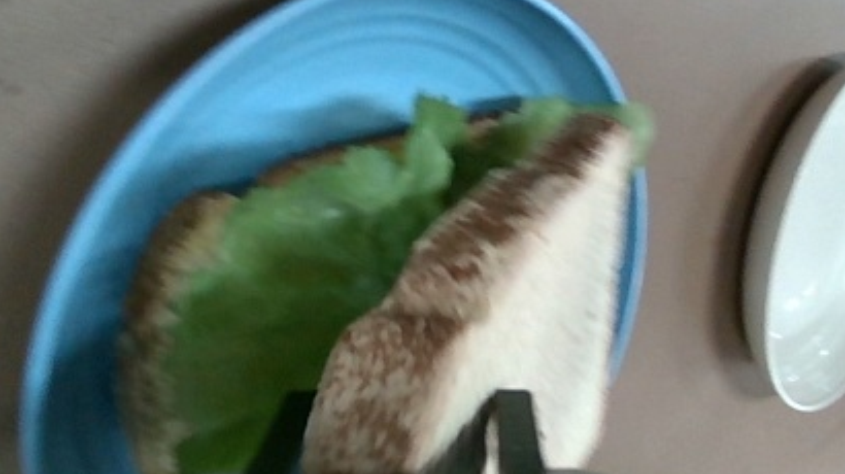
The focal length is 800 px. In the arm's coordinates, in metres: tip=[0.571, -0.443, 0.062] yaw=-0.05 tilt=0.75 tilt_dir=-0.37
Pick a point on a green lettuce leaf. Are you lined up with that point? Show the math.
Green lettuce leaf: at (283, 303)
Going straight down, the gripper lands at: (411, 436)
Gap right in the picture ≈ -0.007 m
Gap up in the picture ≈ 0.019 m
Picture right, in the arm's axes = (cos(yaw), sin(yaw)) = (cos(-0.05), sin(-0.05)) = (0.999, -0.050)
Picture up, in the arm's axes = (-sin(yaw), cos(yaw)) = (0.050, 0.999)
Move = gap right * picture right + gap up * picture up = -0.007 * (0.999, -0.050) + 0.019 * (0.050, 0.999) = (-0.006, 0.019) m
Target = tip + move = (0.571, -0.443) + (-0.006, 0.019) = (0.565, -0.424) m
Distance to move = sqrt((-0.006)^2 + 0.019^2) = 0.01992 m
Lined up (within 0.02 m)? 0.01992 < 0.02, so yes
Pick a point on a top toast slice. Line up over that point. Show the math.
Top toast slice: at (508, 291)
Going straight down, the gripper lands at: (411, 436)
Gap right in the picture ≈ 0.012 m
Gap up in the picture ≈ 0.035 m
Picture right, in the arm's axes = (cos(yaw), sin(yaw)) = (cos(-0.05), sin(-0.05)) = (0.999, -0.050)
Picture up, in the arm's axes = (-sin(yaw), cos(yaw)) = (0.050, 0.999)
Move = gap right * picture right + gap up * picture up = 0.012 * (0.999, -0.050) + 0.035 * (0.050, 0.999) = (0.014, 0.034) m
Target = tip + move = (0.571, -0.443) + (0.014, 0.034) = (0.585, -0.409) m
Distance to move = sqrt(0.014^2 + 0.034^2) = 0.037 m
Lined up before moving (within 0.02 m)? 0.037 >= 0.02, so no
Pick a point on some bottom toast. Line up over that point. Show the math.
Bottom toast: at (153, 303)
Going straight down, the gripper lands at: (411, 436)
Gap right in the picture ≈ -0.031 m
Gap up in the picture ≈ 0.021 m
Picture right, in the arm's axes = (cos(yaw), sin(yaw)) = (cos(-0.05), sin(-0.05)) = (0.999, -0.050)
Picture up, in the arm's axes = (-sin(yaw), cos(yaw)) = (0.050, 0.999)
Move = gap right * picture right + gap up * picture up = -0.031 * (0.999, -0.050) + 0.021 * (0.050, 0.999) = (-0.030, 0.023) m
Target = tip + move = (0.571, -0.443) + (-0.030, 0.023) = (0.541, -0.420) m
Distance to move = sqrt((-0.030)^2 + 0.023^2) = 0.038 m
Lined up before moving (within 0.02 m)? 0.038 >= 0.02, so no
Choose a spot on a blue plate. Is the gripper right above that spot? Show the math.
Blue plate: at (314, 64)
Going straight down, the gripper lands at: (411, 436)
Gap right in the picture ≈ 0.021 m (measured in the arm's xy plane; from this camera angle, the point appears left of the landing spot)
Gap up in the picture ≈ 0.065 m
Picture right, in the arm's axes = (cos(yaw), sin(yaw)) = (cos(-0.05), sin(-0.05)) = (0.999, -0.050)
Picture up, in the arm's axes = (-sin(yaw), cos(yaw)) = (0.050, 0.999)
Move = gap right * picture right + gap up * picture up = 0.021 * (0.999, -0.050) + 0.065 * (0.050, 0.999) = (0.024, 0.064) m
Target = tip + move = (0.571, -0.443) + (0.024, 0.064) = (0.595, -0.379) m
Distance to move = sqrt(0.024^2 + 0.064^2) = 0.068 m
Lined up (within 0.02 m)? 0.068 >= 0.02, so no
